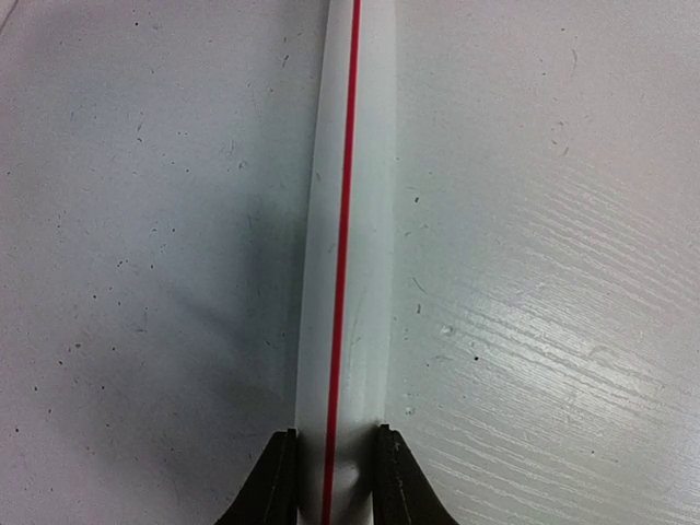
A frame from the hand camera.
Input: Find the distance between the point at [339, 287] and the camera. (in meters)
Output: 0.106 meters
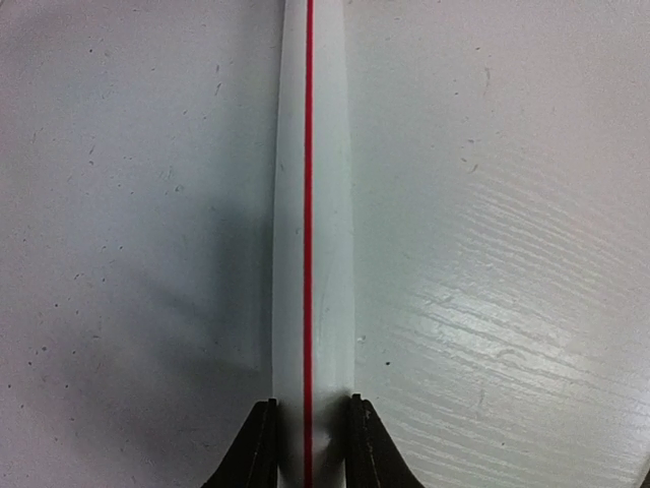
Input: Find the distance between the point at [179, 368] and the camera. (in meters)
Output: 0.119 meters
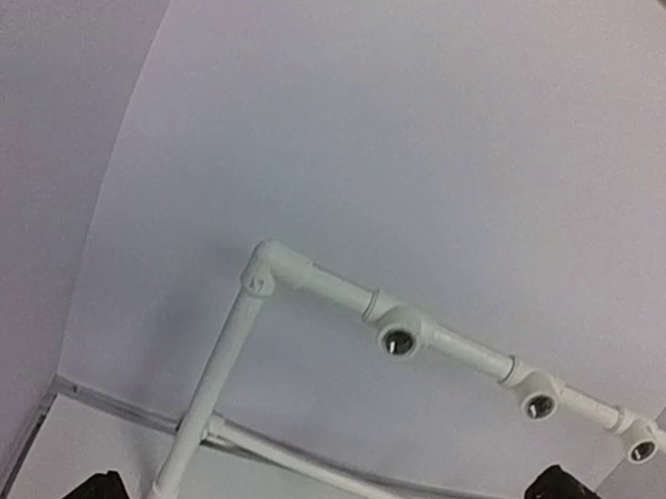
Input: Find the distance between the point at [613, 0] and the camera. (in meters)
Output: 0.537 meters
